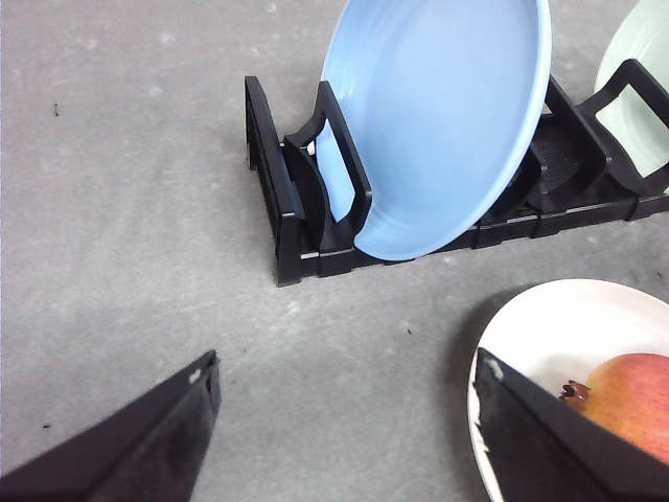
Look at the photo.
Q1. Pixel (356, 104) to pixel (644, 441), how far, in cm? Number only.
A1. 28.1

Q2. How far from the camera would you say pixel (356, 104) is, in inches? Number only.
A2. 14.4

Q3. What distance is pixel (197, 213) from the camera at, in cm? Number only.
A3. 35.1

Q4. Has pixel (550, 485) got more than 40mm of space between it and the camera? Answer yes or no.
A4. Yes.

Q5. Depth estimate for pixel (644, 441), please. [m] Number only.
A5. 0.235

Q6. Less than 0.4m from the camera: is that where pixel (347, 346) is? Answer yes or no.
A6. Yes.

